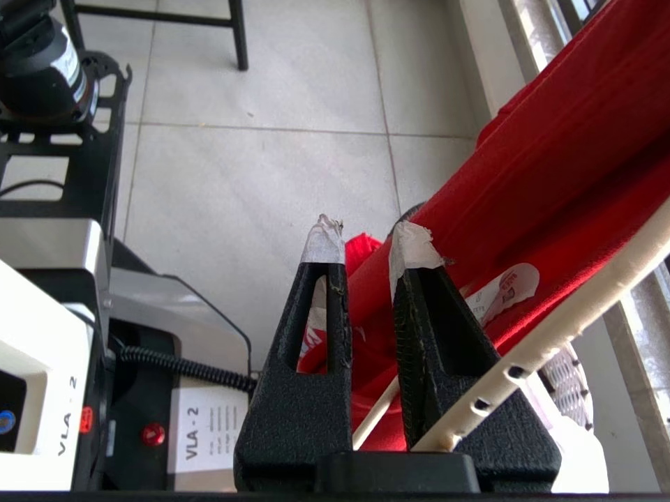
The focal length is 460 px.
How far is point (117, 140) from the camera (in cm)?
51.3
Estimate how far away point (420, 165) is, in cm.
114.6
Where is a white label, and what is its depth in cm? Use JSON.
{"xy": [211, 406], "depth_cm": 59.6}
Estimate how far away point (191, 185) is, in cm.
103.7
